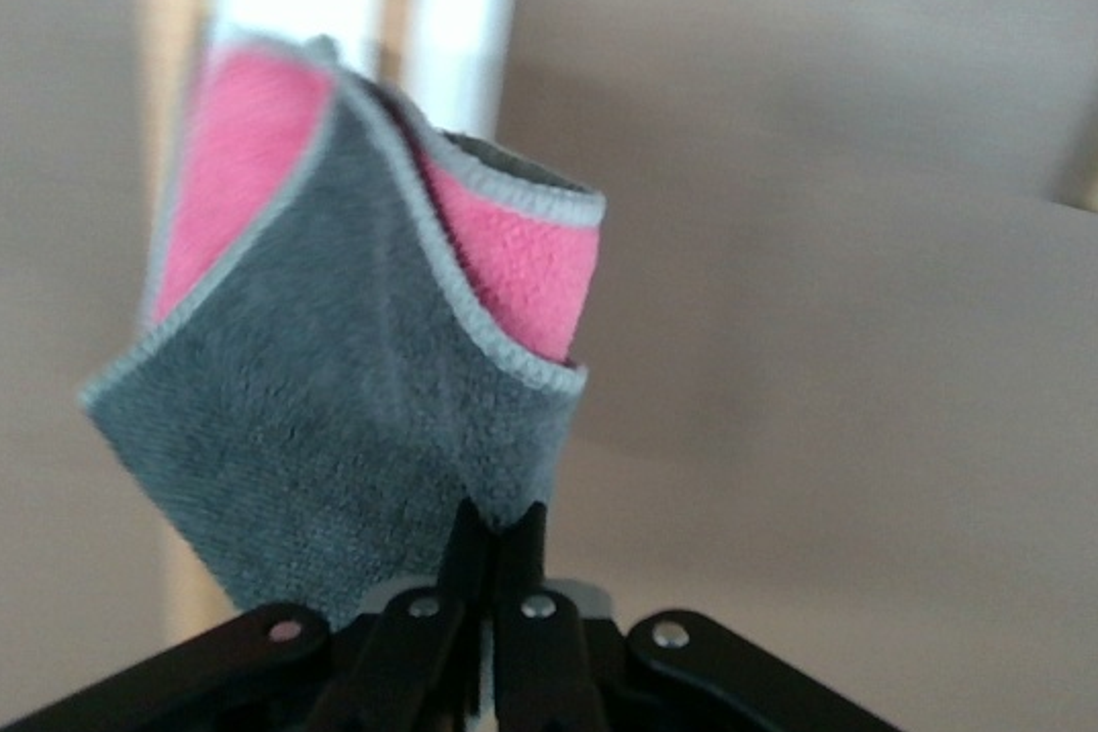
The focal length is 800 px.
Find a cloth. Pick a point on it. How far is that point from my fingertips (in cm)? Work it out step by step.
Where the fingertips would meet: pixel (500, 576), depth: about 16.4 cm
Cloth: pixel (346, 369), depth: about 15.2 cm
Forward = object depth - fingertip depth = 15.2 - 16.4 = -1.2 cm
Right of the fingertips: about -2.9 cm
Down from the fingertips: about -4.5 cm
Straight-line distance = sqrt(forward^2 + right^2 + down^2) = sqrt((-1.2)^2 + (-2.9)^2 + (-4.5)^2) = 5.5 cm
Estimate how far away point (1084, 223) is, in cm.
34.6
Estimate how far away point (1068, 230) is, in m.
0.347
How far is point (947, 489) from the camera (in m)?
0.390
